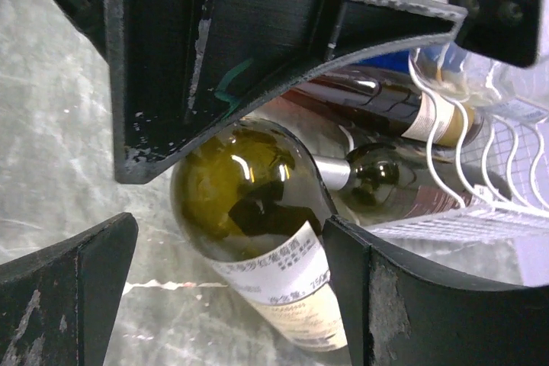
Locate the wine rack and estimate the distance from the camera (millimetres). column 492, row 218, 262 mm
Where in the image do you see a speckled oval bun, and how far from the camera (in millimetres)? can't see any speckled oval bun
